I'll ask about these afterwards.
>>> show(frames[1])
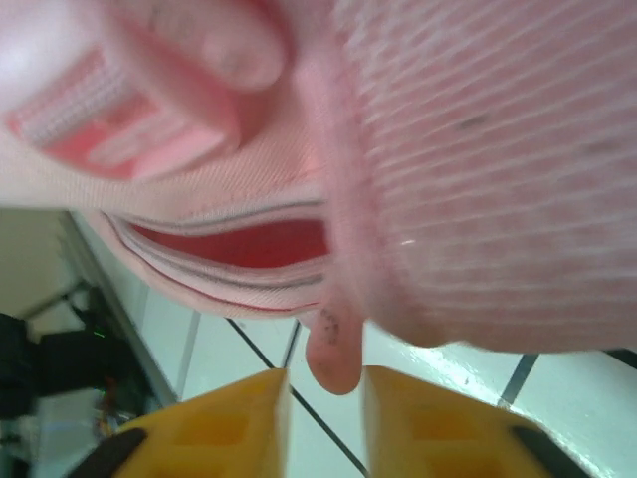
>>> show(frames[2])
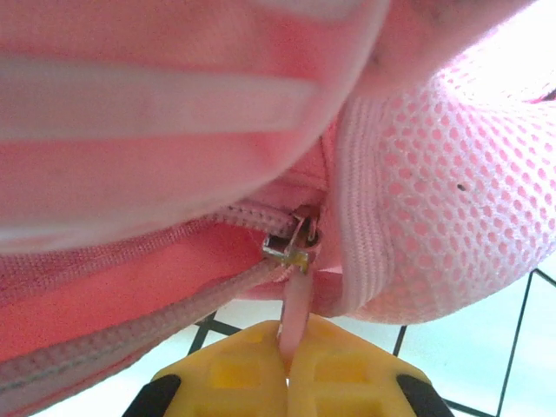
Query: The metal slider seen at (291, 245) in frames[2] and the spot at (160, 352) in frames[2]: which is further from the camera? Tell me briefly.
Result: The spot at (160, 352) in frames[2].
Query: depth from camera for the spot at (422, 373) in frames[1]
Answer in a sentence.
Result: That's 15.1 centimeters.
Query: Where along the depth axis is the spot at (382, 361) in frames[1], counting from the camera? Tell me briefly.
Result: 16.5 centimeters or so.
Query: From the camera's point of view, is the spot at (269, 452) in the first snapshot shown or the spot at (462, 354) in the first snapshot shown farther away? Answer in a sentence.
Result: I think the spot at (462, 354) in the first snapshot shown.
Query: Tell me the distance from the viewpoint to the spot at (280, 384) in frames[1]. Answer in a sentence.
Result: It's roughly 7.9 centimeters from the lens.
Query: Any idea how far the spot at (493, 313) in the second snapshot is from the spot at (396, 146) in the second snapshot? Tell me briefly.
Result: Somewhere around 18.8 centimeters.
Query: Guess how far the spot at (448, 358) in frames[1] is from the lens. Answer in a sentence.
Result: The spot at (448, 358) in frames[1] sits about 14.3 centimeters away.
